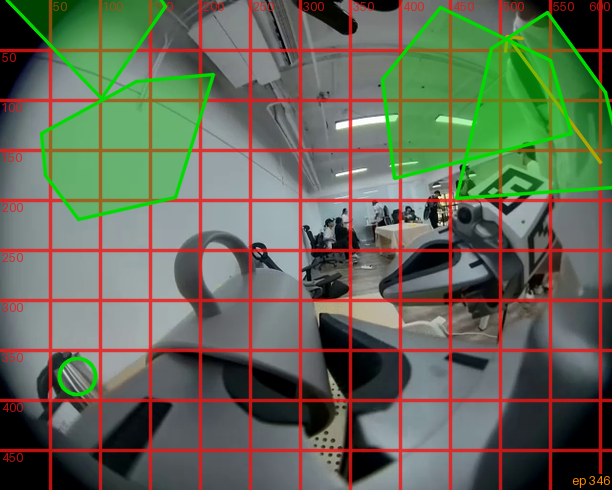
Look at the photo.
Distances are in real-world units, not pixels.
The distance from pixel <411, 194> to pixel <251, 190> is 6.22 m.
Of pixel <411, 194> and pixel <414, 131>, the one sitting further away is pixel <411, 194>.
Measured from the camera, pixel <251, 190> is 1.60 m away.
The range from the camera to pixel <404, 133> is 3.52 m.
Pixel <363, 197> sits 5.29 m from the camera.
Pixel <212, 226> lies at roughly 0.96 m from the camera.
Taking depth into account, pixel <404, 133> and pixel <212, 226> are 5.90 m apart.
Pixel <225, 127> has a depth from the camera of 1.15 m.
